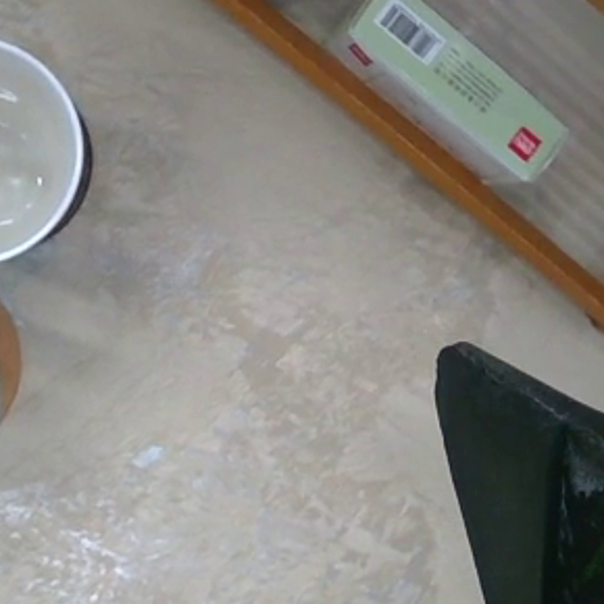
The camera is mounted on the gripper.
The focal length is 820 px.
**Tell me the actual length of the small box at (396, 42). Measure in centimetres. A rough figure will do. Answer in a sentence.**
In the real world, the longest dimension of the small box at (396, 42) is about 11 centimeters.

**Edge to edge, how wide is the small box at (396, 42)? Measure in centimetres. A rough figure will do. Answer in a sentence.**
To fit around the small box at (396, 42), the fingers should spread 4 centimeters.

